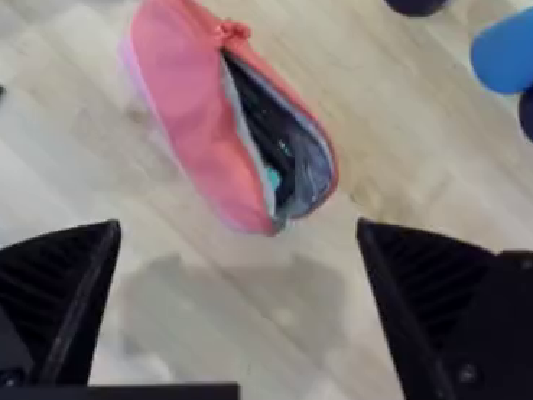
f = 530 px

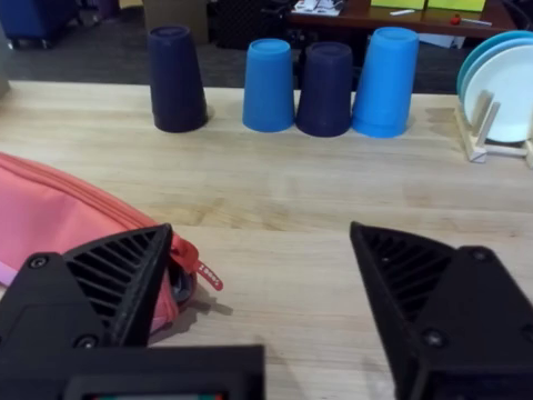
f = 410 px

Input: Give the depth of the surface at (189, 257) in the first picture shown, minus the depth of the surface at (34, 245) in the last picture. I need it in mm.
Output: 160 mm
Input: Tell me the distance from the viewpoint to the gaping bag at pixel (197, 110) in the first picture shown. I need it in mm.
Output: About 420 mm
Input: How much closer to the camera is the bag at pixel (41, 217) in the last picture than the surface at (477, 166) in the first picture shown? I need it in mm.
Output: 229 mm
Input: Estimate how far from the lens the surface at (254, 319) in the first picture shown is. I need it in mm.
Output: About 479 mm
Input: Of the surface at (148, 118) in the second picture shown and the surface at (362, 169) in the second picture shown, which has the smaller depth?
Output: The surface at (362, 169) in the second picture shown
